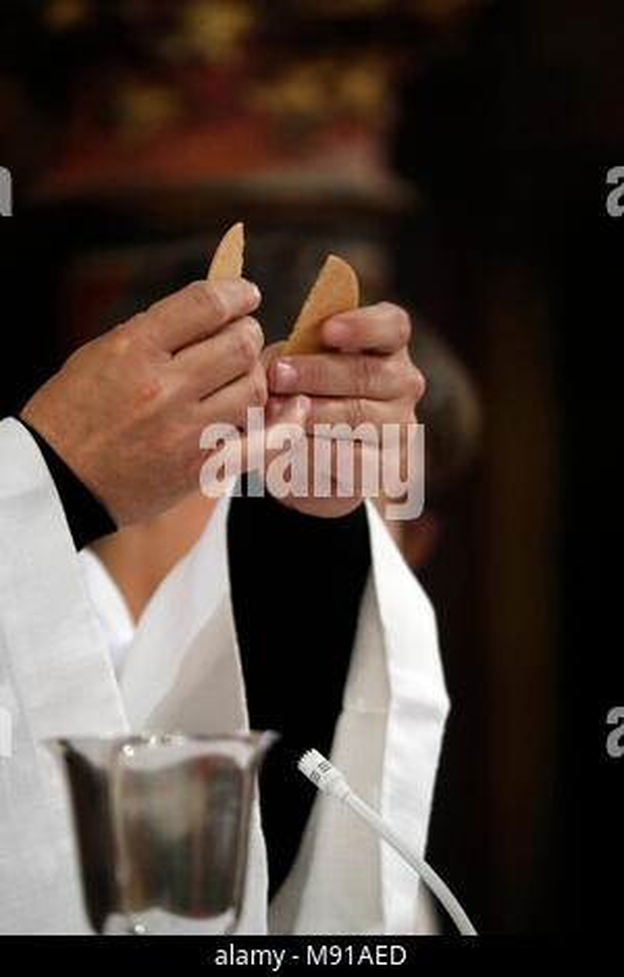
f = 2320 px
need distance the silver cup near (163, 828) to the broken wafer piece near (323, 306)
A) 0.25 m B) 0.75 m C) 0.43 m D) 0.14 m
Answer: C)
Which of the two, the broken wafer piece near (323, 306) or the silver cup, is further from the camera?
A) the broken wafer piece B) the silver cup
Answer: A)
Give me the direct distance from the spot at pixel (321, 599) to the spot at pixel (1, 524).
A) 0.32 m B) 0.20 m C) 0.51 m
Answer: A)
